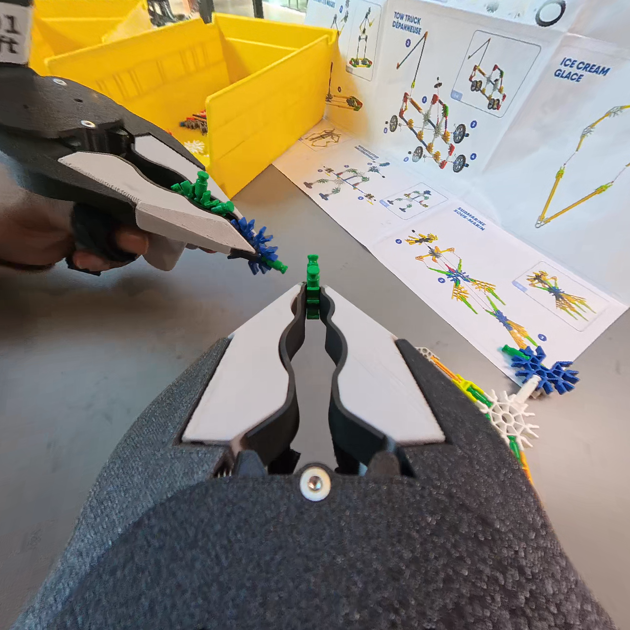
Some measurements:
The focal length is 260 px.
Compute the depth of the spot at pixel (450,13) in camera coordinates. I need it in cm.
Roughly 26.0 cm.
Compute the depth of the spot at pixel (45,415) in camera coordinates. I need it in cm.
Roughly 17.9 cm.
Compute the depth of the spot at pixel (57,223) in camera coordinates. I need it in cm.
Roughly 15.7 cm.
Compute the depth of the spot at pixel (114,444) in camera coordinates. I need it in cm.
Roughly 17.0 cm.
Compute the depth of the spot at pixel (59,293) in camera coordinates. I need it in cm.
Roughly 23.6 cm.
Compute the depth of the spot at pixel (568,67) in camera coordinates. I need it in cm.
Roughly 22.1 cm.
